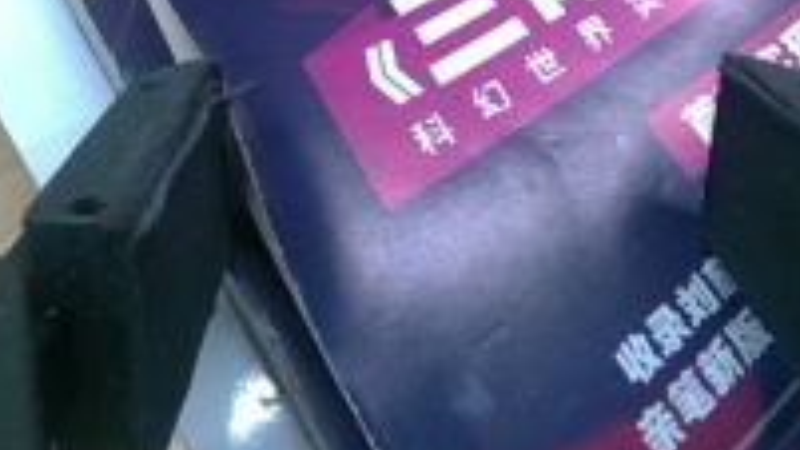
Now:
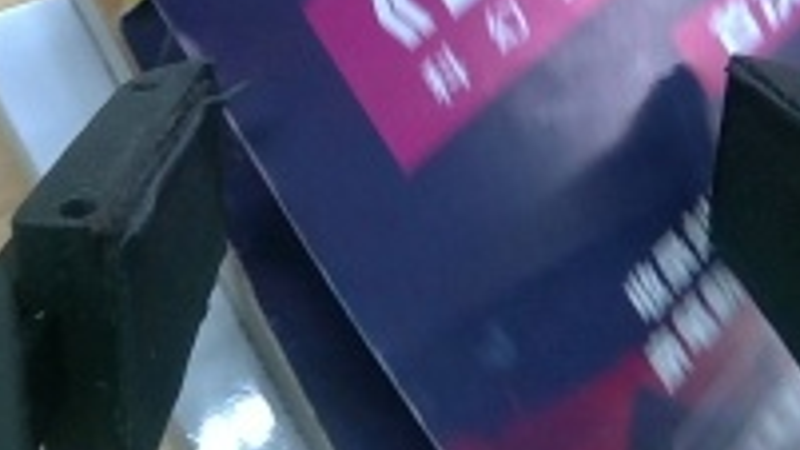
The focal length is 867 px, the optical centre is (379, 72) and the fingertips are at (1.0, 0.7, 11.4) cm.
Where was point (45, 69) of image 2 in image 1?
[20, 31]
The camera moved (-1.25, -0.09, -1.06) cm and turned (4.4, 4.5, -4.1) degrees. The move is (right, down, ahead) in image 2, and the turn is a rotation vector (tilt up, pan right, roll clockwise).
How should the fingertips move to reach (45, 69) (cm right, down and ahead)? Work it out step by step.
In image 1: (20, 31)
Lens distortion: small
Without the rotation = (20, 31) rotated by (-4.4, -4.5, 4.1) degrees = (-60, 68)
Parallax in x = -60 - 45 = -105 px
Pixels from centre = -60 - 379 = -439 px
Depth = (focal length * move right - pixels from centre * move ahead) / parallax = (867 * (-1.25) - (-439) * (-1.06)) / (-105) = (-1083.75 - 465.34) / (-105) = -1549.09 / (-105) = 14.8 cm
Right of the camera = (x - centre x) * depth / focal length = (45 - 379) * 14.8 / 867 = -5.7 cm
Down from the camera = (y - centre y) * depth / focal length = (69 - 72) * 14.8 / 867 = -0.1 cm
From the fingertips = (right, down, depth) - fingertips = (-5.7, -0.1, 14.8) - (1.0, 0.7, 11.4) = (-6.7, -0.8, 3.4) cm
Is that point where the fingertips would close? no
